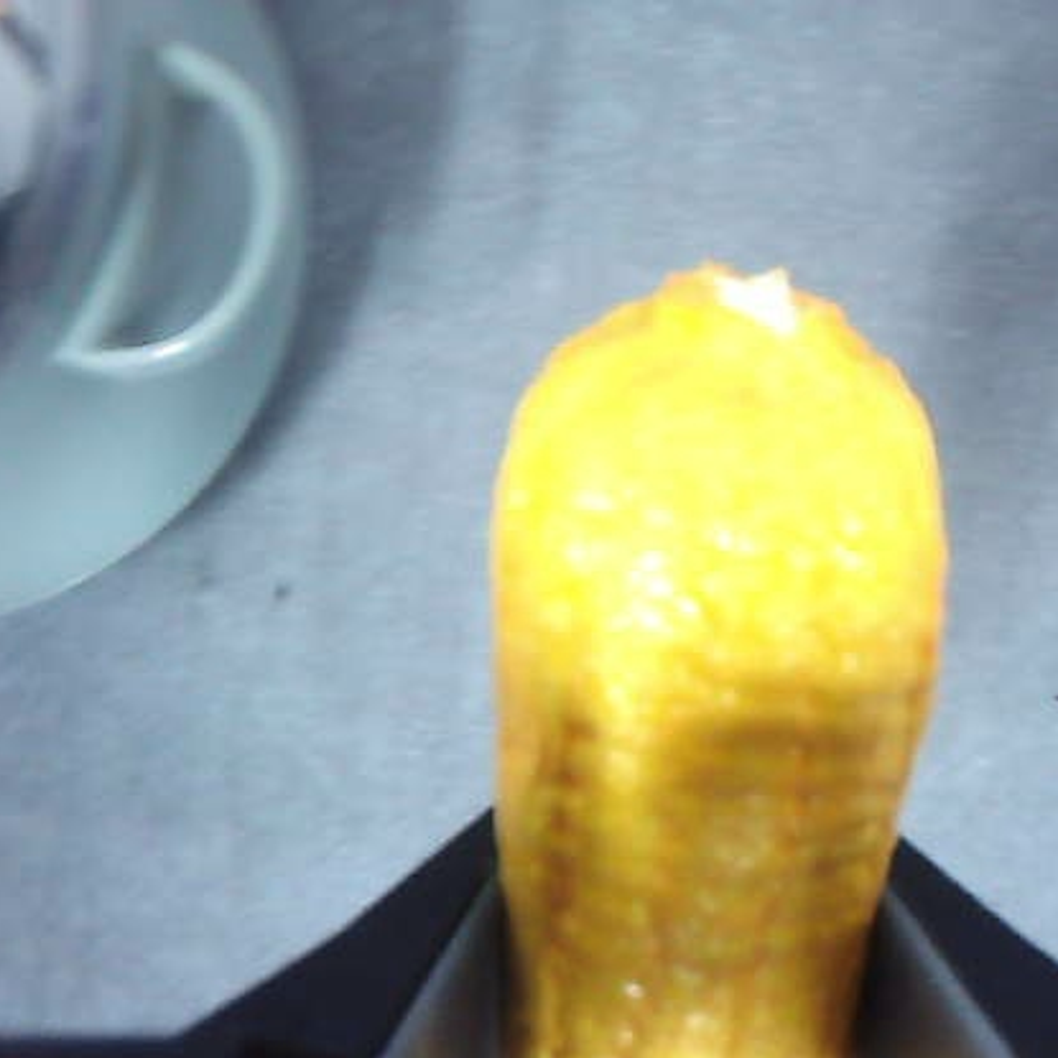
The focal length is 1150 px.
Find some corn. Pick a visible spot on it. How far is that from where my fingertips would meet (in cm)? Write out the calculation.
Where the fingertips would meet: pixel (692, 829), depth ~ 13.4 cm
Corn: pixel (720, 523), depth ~ 8.8 cm
Forward = object depth - fingertip depth = 8.8 - 13.4 = -4.6 cm
Right of the fingertips ~ 0.2 cm
Down from the fingertips ~ -3.2 cm
Total distance = sqrt(forward**2 + right**2 + down**2) = sqrt((-4.6)**2 + 0.2**2 + (-3.2)**2) = 5.6 cm
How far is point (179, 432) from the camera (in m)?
0.306
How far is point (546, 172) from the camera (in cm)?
36.7
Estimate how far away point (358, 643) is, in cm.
36.9
